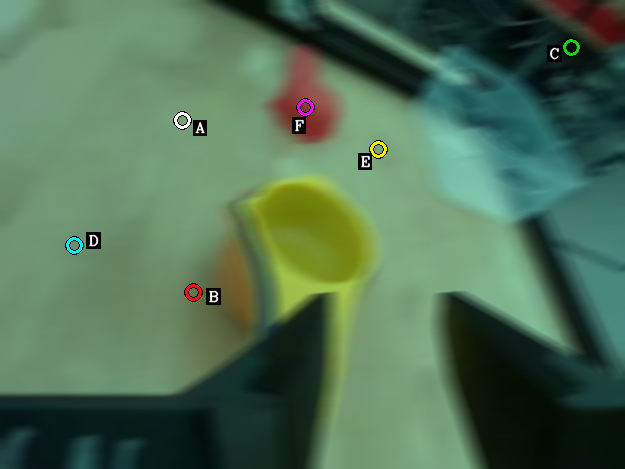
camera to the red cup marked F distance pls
0.367 metres or so.
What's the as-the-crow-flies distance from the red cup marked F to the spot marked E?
About 0.091 metres.
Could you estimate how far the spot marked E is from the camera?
The spot marked E sits about 0.418 metres away.
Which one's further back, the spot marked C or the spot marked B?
The spot marked C is more distant.
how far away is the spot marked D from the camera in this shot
The depth is 0.226 metres.
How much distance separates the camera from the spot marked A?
Depth: 0.319 metres.
